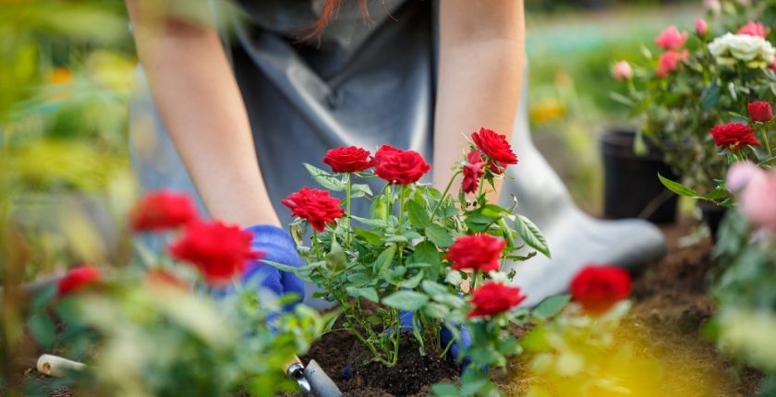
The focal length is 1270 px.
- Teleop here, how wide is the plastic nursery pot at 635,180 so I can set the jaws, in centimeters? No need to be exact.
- Roughly 15 centimeters
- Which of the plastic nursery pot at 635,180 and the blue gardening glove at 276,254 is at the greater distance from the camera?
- The plastic nursery pot
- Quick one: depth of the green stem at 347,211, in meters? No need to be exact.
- Roughly 1.59 meters
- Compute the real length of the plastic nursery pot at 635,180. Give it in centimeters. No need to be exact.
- Roughly 22 centimeters
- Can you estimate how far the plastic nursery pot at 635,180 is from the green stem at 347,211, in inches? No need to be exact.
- Roughly 48 inches
